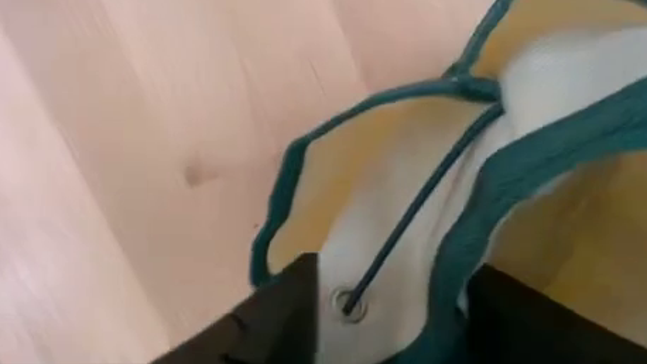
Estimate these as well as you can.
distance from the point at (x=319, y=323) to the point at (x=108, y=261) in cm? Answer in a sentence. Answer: It comes to 16.8 cm.
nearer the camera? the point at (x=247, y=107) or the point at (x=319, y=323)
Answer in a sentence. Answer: I'd say the point at (x=319, y=323).
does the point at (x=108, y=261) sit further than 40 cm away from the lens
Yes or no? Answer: No.
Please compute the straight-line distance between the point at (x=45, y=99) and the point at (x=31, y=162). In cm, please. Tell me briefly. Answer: Close to 3.2 cm.
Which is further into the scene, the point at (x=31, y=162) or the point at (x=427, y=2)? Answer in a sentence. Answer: The point at (x=31, y=162) is the more distant one.
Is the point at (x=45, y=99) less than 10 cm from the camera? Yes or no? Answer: No.
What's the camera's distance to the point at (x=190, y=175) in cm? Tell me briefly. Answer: Roughly 21.9 cm from the viewpoint.
